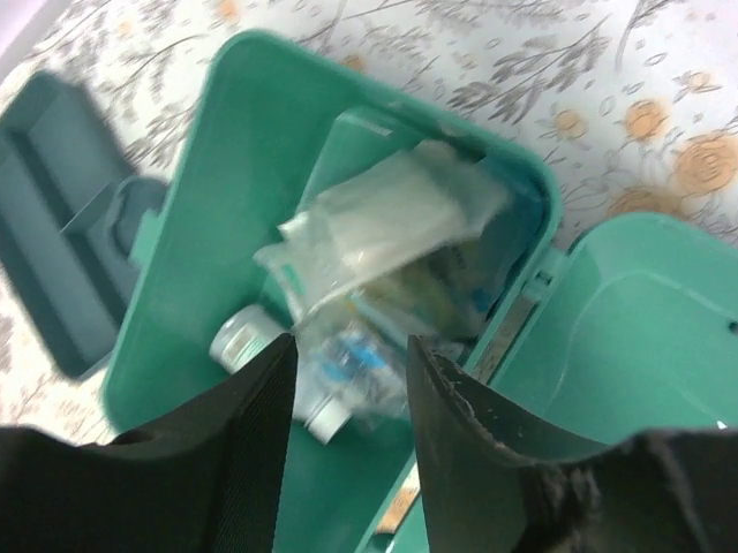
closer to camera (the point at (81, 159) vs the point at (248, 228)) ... the point at (248, 228)
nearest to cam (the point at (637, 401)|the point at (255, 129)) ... the point at (637, 401)
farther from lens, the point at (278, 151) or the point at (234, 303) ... the point at (234, 303)
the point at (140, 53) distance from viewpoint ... 0.371 metres
